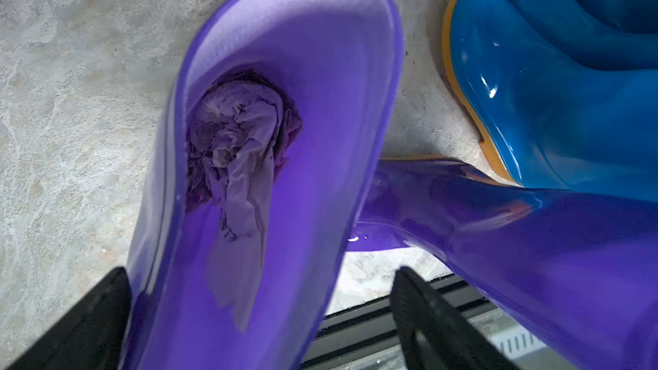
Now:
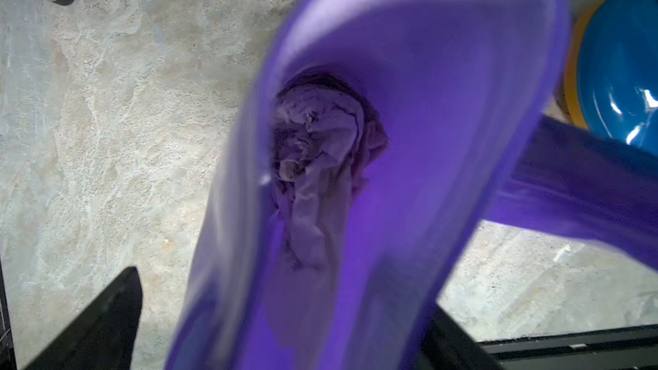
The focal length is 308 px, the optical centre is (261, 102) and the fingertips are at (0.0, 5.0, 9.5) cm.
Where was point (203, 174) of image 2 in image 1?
[137, 177]
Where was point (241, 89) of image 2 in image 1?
[168, 90]
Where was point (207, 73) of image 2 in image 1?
[132, 76]
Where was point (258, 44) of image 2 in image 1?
[182, 45]
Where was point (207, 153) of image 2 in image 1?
[139, 156]
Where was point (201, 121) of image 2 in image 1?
[130, 124]
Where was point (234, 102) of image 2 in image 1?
[162, 102]
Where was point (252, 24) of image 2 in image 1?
[174, 25]
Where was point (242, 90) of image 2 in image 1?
[169, 92]
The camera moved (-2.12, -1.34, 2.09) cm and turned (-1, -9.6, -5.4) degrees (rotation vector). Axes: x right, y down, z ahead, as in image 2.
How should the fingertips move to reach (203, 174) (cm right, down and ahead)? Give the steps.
Same point in image 1: (137, 177)
Lens distortion: small
Without the rotation = (137, 177) rotated by (1, 9.6, 5.4) degrees = (188, 159)
Disparity in x = 188 − 203 = -15 px
Pixels from centre = 188 − 261 = -73 px
Depth = (focal length × move right − pixels from centre × move ahead) / disparity = (308 × (-2.12) − (-73) × 2.09) / (-15) = (-652.96 − (-152.57)) / (-15) = -500.39 / (-15) = 33.4 cm
Right of the camera ≈ -6.2 cm
Down from the camera ≈ 7.3 cm
Offset = (right, down, depth) − fingertips = (-6.2, 7.3, 33.4) − (0.0, 5.0, 9.5) = (-6.2, 2.3, 23.9) cm
If I closed now, would that point be between the fingertips? no
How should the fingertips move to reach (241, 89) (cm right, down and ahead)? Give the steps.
Same point in image 1: (168, 90)
Lens distortion: small
Without the rotation = (168, 90) rotated by (1, 9.6, 5.4) degrees = (224, 79)
Disparity in x = 224 − 241 = -17 px
Pixels from centre = 224 − 261 = -37 px
Depth = (focal length × move right − pixels from centre × move ahead) / disparity = (308 × (-2.12) − (-37) × 2.09) / (-17) = (-652.96 − (-77.33)) / (-17) = -575.63 / (-17) = 33.9 cm
Right of the camera = (x − centre x) × depth / focal length = (241 − 261) × 33.9 / 308 = -2.2 cm
Down from the camera = (y − centre y) × depth / focal length = (89 − 102) × 33.9 / 308 = -1.4 cm
Offset = (right, down, depth) − fingertips = (-2.2, -1.4, 33.9) − (0.0, 5.0, 9.5) = (-2.2, -6.4, 24.4) cm
If I closed now, would that point be between the fingertips? no
